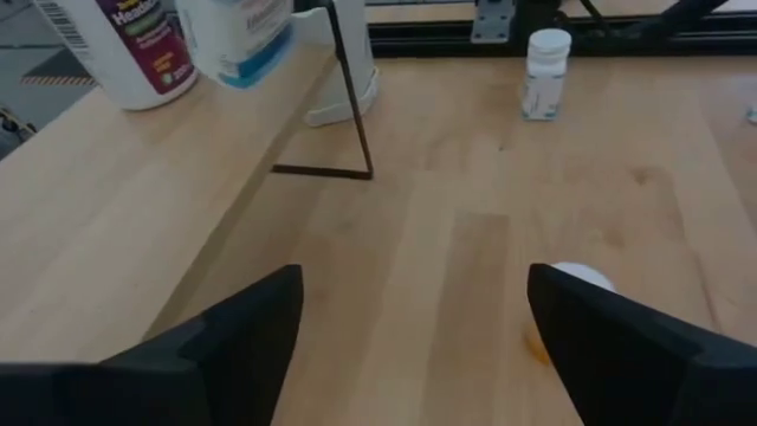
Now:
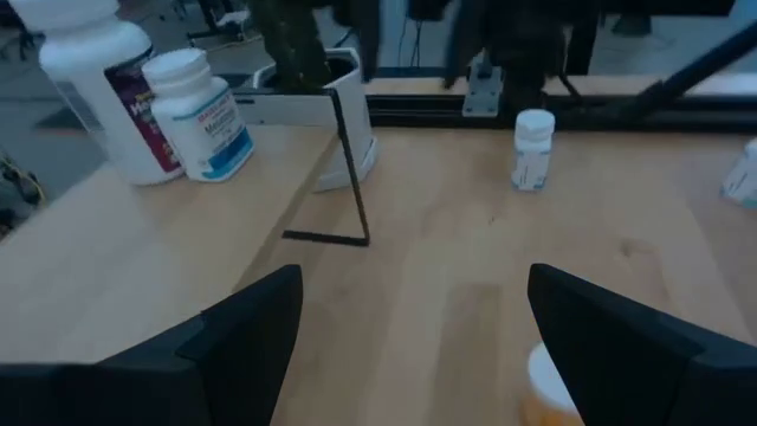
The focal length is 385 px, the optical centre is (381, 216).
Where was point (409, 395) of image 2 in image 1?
[415, 322]
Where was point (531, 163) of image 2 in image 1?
[543, 92]
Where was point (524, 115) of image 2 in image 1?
[538, 34]
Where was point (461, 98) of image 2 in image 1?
[470, 24]
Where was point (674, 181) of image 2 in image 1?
[697, 107]
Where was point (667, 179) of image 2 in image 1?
[689, 104]
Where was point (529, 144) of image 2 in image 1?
[542, 67]
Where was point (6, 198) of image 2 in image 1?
[5, 147]
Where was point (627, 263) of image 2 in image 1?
[640, 191]
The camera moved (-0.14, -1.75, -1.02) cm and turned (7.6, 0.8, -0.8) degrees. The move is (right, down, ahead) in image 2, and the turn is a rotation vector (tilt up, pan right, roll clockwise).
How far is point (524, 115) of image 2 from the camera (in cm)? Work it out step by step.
Match in image 1: (538, 34)
Lens distortion: small
With the camera's turn undone = (538, 34) rotated by (-7.6, -0.8, 0.8) degrees = (526, 96)
Shift in y = 96 - 115 = -19 px
Pixels from centre = 96 - 216 = -120 px
Depth = (focal length · move down - pixels from centre · move ahead) / shift = (385 · (-1.75) - (-120) · (-1.02)) / (-19) = (-673.75 - 122.4) / (-19) = -796.15 / (-19) = 41.9 cm
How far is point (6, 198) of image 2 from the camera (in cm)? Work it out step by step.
Match in image 1: (5, 147)
Lens distortion: small
With the camera's turn undone = (5, 147) rotated by (-7.6, -0.8, 0.8) degrees = (1, 193)
Shift in x = 1 - 6 = -5 px, too small to triangulate
Estimated depth ≈ 219.7 cm
